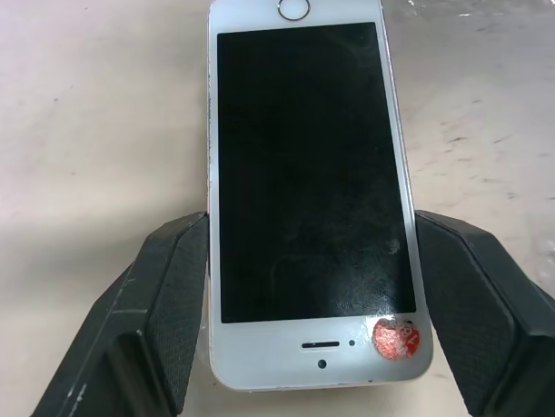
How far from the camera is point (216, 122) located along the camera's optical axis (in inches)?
4.40

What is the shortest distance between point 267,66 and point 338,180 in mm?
44

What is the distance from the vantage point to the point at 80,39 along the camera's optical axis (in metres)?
0.169

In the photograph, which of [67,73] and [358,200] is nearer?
[358,200]

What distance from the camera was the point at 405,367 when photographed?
3.50 inches

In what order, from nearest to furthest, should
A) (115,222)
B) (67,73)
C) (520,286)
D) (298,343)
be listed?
(520,286) → (298,343) → (115,222) → (67,73)

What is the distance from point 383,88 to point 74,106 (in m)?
0.128

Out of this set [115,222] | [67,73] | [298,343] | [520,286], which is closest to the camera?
[520,286]

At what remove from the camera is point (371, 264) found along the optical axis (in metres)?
0.096

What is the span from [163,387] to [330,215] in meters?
0.059

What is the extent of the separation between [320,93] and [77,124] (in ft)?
0.343

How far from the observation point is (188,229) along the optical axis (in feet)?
0.297

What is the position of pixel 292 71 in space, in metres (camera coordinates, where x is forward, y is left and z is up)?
(0.114, -0.005, 0.044)

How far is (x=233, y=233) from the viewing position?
0.101m

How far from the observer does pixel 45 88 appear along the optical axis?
0.521ft

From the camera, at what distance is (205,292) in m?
0.109

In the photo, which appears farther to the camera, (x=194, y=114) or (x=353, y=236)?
(x=194, y=114)

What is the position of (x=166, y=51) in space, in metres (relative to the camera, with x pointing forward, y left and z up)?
(0.162, 0.050, 0.072)

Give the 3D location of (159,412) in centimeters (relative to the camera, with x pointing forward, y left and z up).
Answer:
(6.8, 2.2, -3.9)

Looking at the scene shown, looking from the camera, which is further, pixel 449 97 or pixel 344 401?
pixel 449 97

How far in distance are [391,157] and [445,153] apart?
1.69 inches

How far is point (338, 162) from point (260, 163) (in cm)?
2.3

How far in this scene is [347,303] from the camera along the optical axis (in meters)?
0.094
